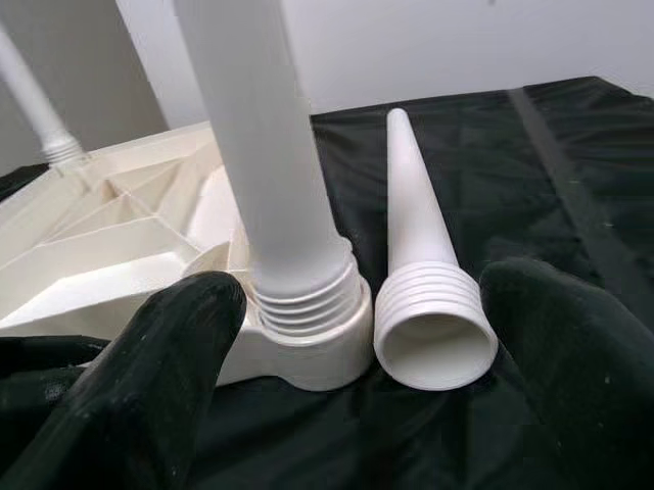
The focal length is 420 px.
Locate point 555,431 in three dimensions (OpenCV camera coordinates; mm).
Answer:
(40, 34, 74)

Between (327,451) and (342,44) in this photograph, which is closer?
(327,451)

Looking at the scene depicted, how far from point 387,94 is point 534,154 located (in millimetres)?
284

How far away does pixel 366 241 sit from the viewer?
0.275 m

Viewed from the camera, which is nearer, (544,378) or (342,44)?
(544,378)

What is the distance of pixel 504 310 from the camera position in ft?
0.304

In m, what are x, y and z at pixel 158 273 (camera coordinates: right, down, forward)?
(-0.117, 0.023, 0.287)

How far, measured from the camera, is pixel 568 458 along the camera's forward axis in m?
0.071

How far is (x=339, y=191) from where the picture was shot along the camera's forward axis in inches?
13.99

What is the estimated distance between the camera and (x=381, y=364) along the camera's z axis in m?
0.170

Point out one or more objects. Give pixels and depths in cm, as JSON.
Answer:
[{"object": "loose tapered white plastic leg", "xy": [425, 276], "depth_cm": 17.6}, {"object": "fitted corner leg", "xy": [270, 174], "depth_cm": 14.3}]

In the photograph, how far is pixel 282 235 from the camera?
153 mm

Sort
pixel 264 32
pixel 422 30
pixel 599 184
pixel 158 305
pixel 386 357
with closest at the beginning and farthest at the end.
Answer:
pixel 158 305, pixel 264 32, pixel 386 357, pixel 599 184, pixel 422 30

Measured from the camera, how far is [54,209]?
1.281ft

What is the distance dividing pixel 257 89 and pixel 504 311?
0.096 meters

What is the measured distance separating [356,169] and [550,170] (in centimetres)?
16.2

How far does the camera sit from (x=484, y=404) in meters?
0.157

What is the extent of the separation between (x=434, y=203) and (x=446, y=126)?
23.9cm
